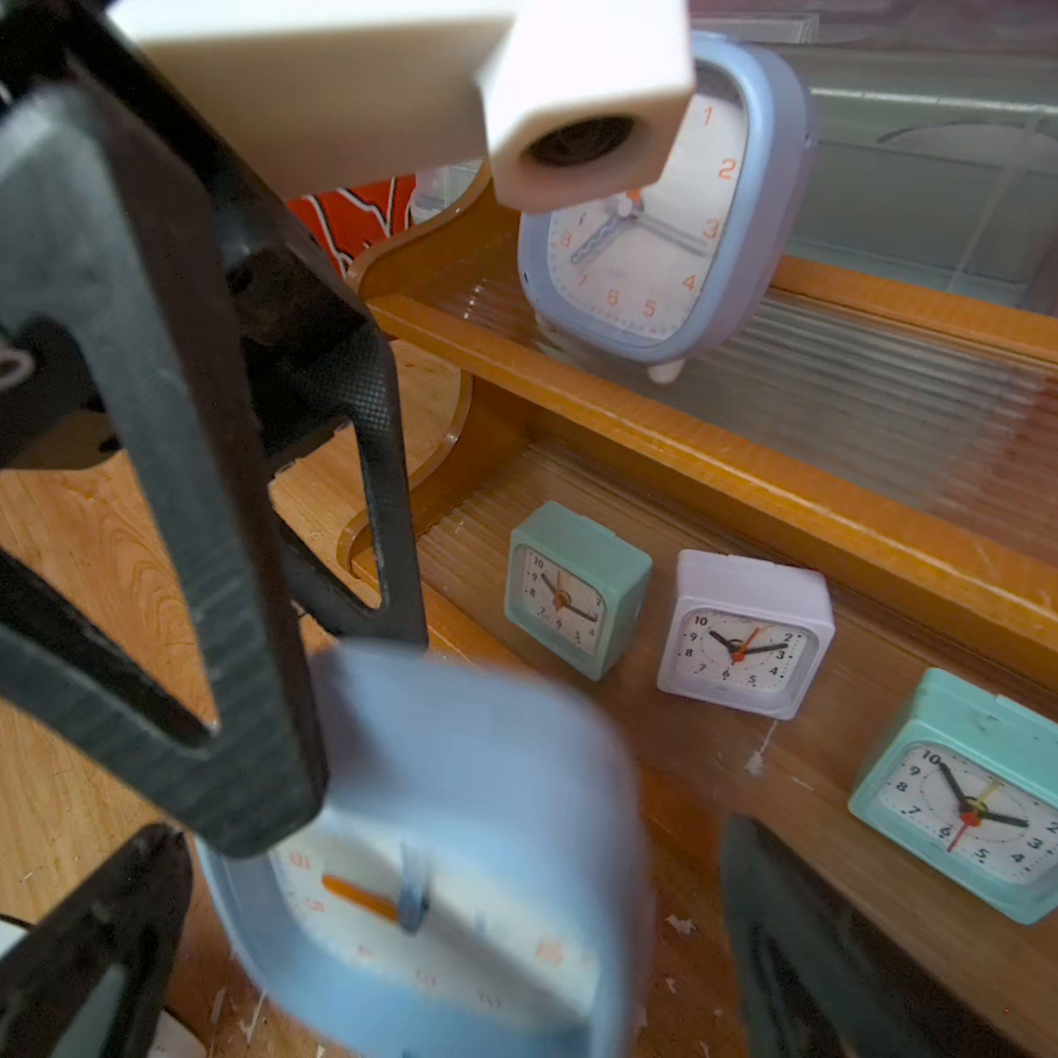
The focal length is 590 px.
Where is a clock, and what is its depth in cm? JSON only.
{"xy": [1016, 806], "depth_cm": 19.5}
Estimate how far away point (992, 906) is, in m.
0.218
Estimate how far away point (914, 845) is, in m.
0.228
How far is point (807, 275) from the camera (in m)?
0.259
